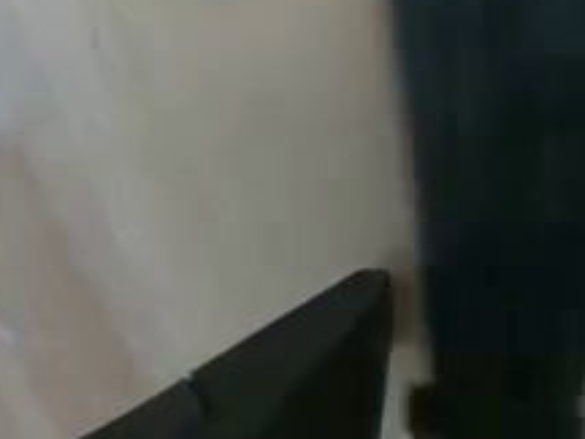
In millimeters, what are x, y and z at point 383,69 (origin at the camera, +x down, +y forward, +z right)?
(-18, 107, 11)

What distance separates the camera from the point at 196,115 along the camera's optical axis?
0.373ft

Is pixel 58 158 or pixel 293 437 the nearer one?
pixel 293 437

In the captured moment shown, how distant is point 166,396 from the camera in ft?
0.253

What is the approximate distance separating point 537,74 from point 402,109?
0.017 m

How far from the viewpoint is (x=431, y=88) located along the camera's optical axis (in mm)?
104

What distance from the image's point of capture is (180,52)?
4.43 inches

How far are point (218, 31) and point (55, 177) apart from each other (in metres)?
0.028

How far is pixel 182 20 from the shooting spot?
0.366ft

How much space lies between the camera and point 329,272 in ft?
0.374

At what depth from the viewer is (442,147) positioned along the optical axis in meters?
0.105

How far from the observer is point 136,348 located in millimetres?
122

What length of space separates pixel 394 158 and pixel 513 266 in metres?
0.020

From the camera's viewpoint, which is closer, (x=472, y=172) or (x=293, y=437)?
(x=293, y=437)

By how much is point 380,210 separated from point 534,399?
3.1 centimetres

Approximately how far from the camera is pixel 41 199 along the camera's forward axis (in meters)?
0.120

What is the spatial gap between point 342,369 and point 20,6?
0.062 metres

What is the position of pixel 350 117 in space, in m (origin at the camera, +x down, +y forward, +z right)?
(-0.013, 0.109, 0.007)

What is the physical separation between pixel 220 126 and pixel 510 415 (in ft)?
0.168

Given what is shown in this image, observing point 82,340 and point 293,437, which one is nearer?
point 293,437

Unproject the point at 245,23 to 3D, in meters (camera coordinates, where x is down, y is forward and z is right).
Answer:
(-0.024, 0.110, -0.005)
